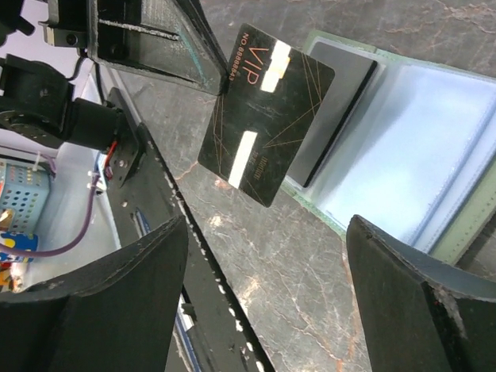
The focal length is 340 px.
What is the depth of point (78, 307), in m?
0.06
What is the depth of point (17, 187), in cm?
69.8
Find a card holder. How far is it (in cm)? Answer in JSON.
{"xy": [434, 104], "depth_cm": 16.1}
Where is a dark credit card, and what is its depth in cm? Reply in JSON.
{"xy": [268, 104], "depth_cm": 17.2}
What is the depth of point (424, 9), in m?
0.19
